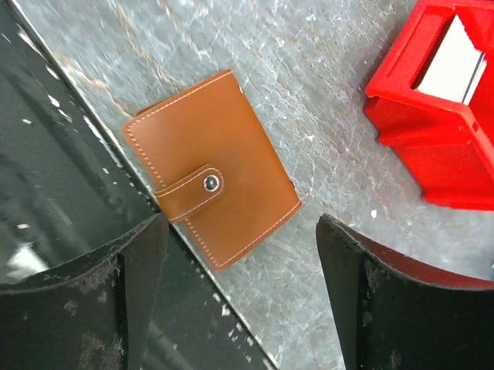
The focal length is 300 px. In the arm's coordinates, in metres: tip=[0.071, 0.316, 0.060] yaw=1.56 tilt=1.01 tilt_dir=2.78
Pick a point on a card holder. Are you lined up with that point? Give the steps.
Card holder: pixel (203, 146)
Where the gripper would land if lowered vertically: (212, 217)
Offset right in the picture ≈ -0.006 m
Offset up in the picture ≈ 0.043 m
Picture right, in the arm's axes = (cos(yaw), sin(yaw)) = (cos(1.56), sin(1.56)) = (0.011, 1.000)
Picture up, in the arm's axes = (-sin(yaw), cos(yaw)) = (-1.000, 0.011)
Move = offset right × picture right + offset up × picture up = -0.006 × (0.011, 1.000) + 0.043 × (-1.000, 0.011) = (-0.043, -0.006) m
Target = tip + move = (0.071, 0.316) + (-0.043, -0.006) = (0.028, 0.310) m
Length of the move = √((-0.043)² + (-0.006)²) = 0.043 m
Lined up (within 0.02 m)? 0.043 ≥ 0.02, so no
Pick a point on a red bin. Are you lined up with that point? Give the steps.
Red bin: pixel (441, 138)
Where the gripper would land if lowered vertically: (212, 217)
Offset right in the picture ≈ 0.169 m
Offset up in the picture ≈ 0.055 m
Picture right, in the arm's axes = (cos(yaw), sin(yaw)) = (cos(1.56), sin(1.56)) = (0.011, 1.000)
Picture up, in the arm's axes = (-sin(yaw), cos(yaw)) = (-1.000, 0.011)
Move = offset right × picture right + offset up × picture up = 0.169 × (0.011, 1.000) + 0.055 × (-1.000, 0.011) = (-0.053, 0.170) m
Target = tip + move = (0.071, 0.316) + (-0.053, 0.170) = (0.018, 0.486) m
Length of the move = √((-0.053)² + 0.170²) = 0.178 m
Lined up (within 0.02 m)? 0.178 ≥ 0.02, so no
